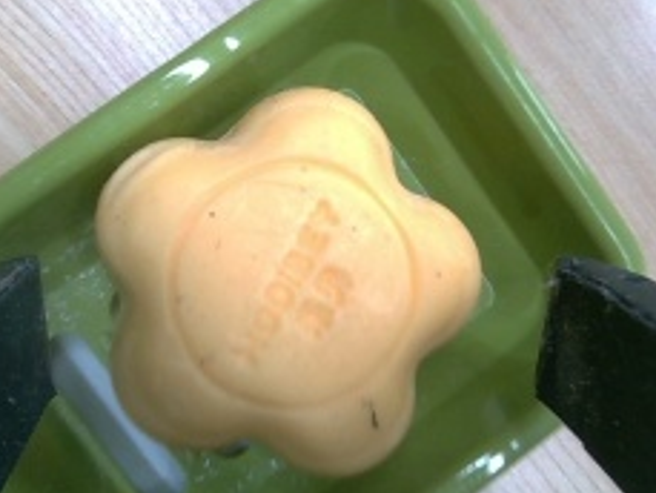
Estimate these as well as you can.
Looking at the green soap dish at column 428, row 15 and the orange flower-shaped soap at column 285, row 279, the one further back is the green soap dish.
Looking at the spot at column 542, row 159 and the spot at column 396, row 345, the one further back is the spot at column 542, row 159.
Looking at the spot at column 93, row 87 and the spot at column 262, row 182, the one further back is the spot at column 93, row 87.
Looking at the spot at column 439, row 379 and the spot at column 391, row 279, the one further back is the spot at column 439, row 379.
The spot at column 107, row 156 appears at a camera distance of 10.8 centimetres.
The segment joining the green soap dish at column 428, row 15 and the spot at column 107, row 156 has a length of 6.7 centimetres.
